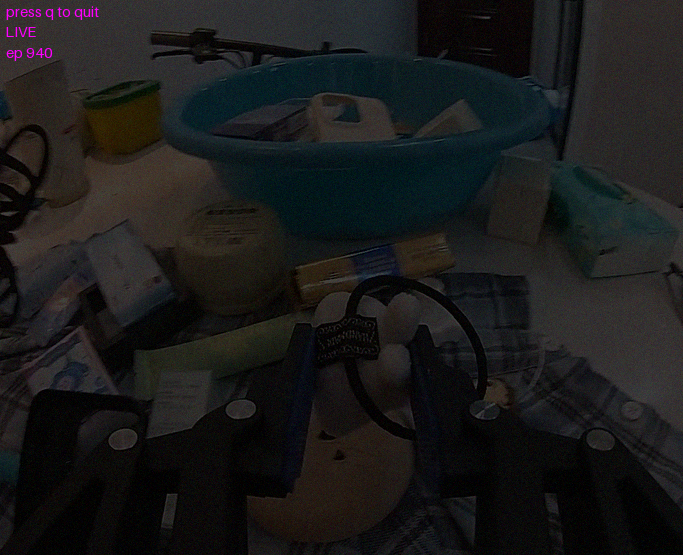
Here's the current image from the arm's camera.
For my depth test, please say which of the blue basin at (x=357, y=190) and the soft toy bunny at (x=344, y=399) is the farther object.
the blue basin
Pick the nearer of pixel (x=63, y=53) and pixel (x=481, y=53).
pixel (x=63, y=53)
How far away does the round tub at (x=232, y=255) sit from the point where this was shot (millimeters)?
approx. 213mm
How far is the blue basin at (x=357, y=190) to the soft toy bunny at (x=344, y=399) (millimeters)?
approx. 156mm
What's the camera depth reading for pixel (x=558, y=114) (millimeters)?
approx. 2112mm
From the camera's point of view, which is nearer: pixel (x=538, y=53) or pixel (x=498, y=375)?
pixel (x=498, y=375)
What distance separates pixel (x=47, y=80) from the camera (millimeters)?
approx. 296mm
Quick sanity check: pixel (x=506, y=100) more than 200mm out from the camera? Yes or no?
yes
